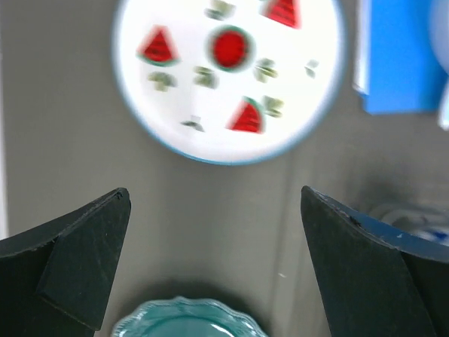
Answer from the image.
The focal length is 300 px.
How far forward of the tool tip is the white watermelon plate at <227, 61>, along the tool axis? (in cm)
16.7

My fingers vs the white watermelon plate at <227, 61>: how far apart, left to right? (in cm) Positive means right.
+1.2

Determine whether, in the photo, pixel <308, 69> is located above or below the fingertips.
above

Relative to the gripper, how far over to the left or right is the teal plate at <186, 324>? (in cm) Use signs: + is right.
-3.0

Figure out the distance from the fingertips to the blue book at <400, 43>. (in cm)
24.6

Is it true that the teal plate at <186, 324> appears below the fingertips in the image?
yes

